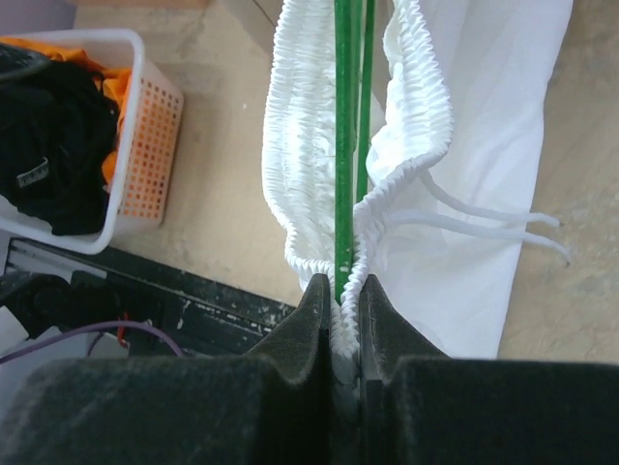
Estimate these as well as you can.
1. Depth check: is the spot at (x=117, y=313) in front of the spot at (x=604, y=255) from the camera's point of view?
No
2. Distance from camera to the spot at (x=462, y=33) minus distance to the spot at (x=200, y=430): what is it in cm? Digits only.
35.9
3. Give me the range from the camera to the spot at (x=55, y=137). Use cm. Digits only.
57.4
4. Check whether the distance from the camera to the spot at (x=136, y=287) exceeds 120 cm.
No
